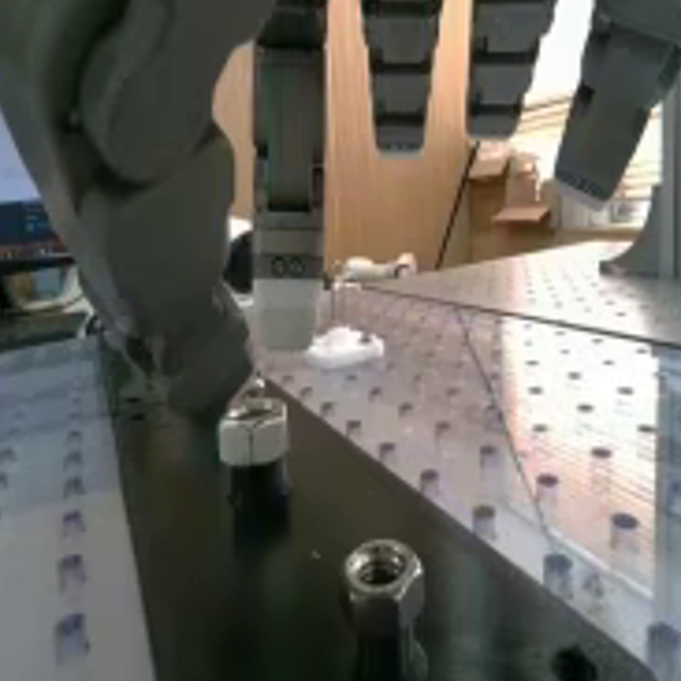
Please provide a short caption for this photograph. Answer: Robotic hand above two metal nuts
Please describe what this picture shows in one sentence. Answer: A dark grey robotic hand reaches down towards one of two silver hexagonal nuts standing on a black surface, with perforated reflective panels on either side.
I want to know how far the spot at (x=627, y=333) is from the camera. Answer: It's 27.7 cm away.
Out of the black bar at pixel (x=325, y=552) and the point at pixel (x=385, y=582), which is closer in? Answer: Should be the point at pixel (x=385, y=582).
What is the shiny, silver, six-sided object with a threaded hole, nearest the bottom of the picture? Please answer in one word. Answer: Nut
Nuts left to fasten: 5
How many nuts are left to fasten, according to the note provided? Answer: There are 5 nuts left to fasten.
